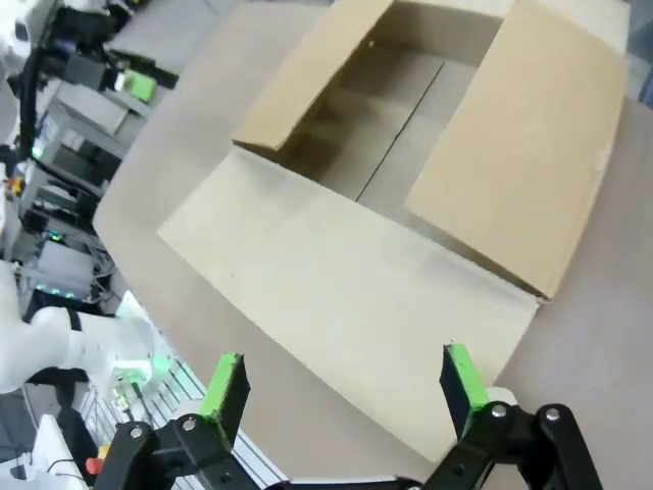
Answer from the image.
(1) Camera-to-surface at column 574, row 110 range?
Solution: approx. 22.5 centimetres
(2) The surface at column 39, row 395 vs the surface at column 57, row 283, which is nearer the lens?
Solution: the surface at column 57, row 283
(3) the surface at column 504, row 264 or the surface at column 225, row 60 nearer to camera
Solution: the surface at column 504, row 264
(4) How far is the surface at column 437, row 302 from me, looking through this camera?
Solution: approx. 25.0 centimetres
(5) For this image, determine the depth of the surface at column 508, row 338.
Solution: approx. 22.3 centimetres
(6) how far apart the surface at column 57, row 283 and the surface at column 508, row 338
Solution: approx. 235.4 centimetres
